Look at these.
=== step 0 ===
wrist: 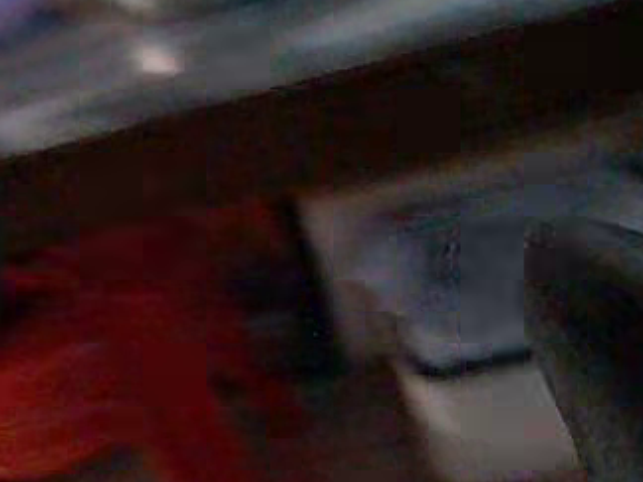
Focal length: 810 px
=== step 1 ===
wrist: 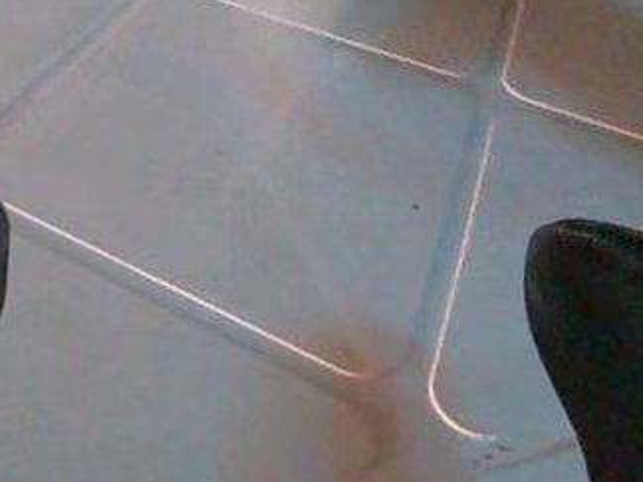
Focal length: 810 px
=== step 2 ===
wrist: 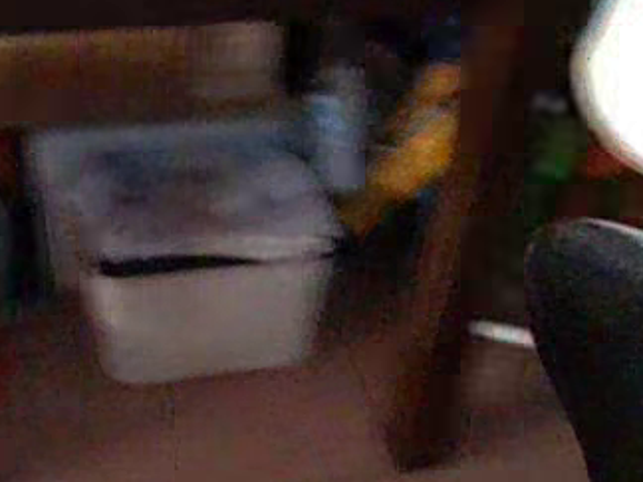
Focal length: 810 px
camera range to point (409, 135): 1.109 meters
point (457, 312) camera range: 0.885 meters
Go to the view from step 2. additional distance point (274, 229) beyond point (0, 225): 0.894 meters
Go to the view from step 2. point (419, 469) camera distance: 1.042 meters
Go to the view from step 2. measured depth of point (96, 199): 0.996 meters
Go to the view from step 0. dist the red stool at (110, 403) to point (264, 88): 0.370 meters
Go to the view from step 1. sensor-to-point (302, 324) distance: 0.147 meters
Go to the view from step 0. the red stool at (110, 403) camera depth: 0.609 meters
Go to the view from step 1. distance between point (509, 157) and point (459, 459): 0.084 meters
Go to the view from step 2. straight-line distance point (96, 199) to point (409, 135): 0.429 meters
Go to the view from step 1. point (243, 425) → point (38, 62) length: 0.122 meters
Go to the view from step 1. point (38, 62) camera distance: 0.202 meters
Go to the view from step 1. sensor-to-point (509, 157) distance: 0.192 meters
